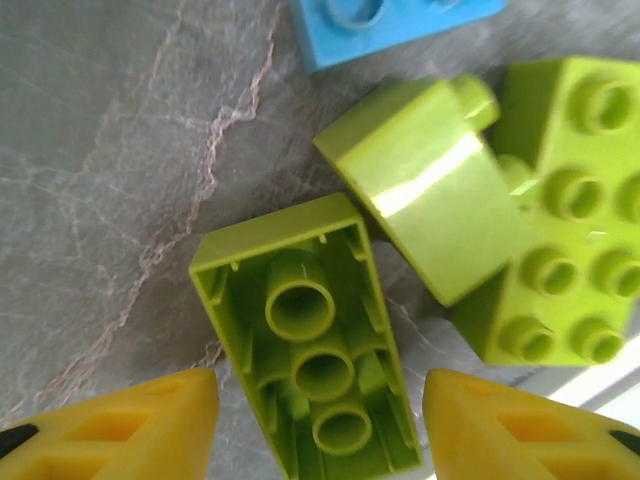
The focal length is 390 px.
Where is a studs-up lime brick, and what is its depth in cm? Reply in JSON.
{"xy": [570, 220], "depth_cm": 7.4}
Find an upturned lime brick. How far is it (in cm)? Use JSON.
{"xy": [309, 350], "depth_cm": 7.9}
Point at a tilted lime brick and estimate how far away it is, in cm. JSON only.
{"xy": [421, 195], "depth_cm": 5.9}
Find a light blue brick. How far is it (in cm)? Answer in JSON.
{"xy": [390, 19], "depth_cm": 6.0}
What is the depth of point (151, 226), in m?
0.087
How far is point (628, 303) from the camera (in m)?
0.085
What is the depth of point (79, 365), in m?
0.097
